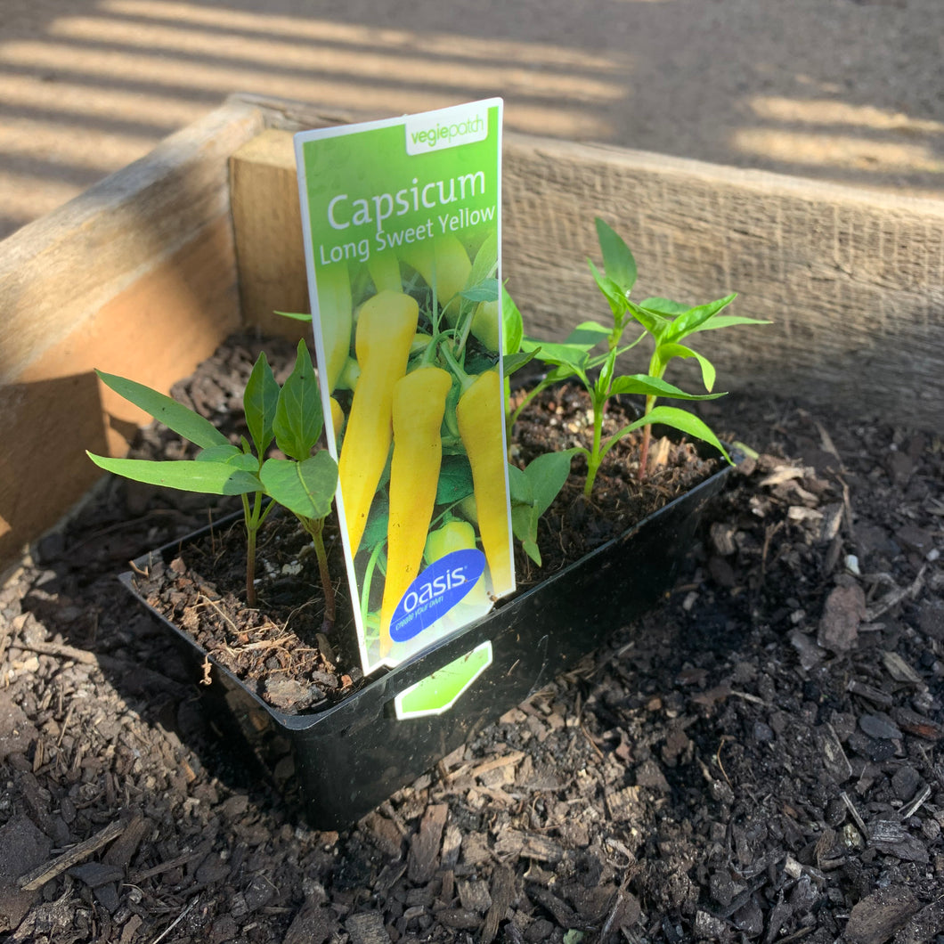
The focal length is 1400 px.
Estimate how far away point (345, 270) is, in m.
0.30
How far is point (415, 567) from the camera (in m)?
0.33
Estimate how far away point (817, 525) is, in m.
0.44
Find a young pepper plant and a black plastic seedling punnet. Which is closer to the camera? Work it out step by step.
Young pepper plant: pixel (249, 459), depth ≈ 32.5 cm
Black plastic seedling punnet: pixel (517, 670), depth ≈ 38.8 cm
Compare the depths: 32.5 < 38.8
Closer: young pepper plant
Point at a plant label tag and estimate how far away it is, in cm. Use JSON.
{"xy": [413, 367], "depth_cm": 32.0}
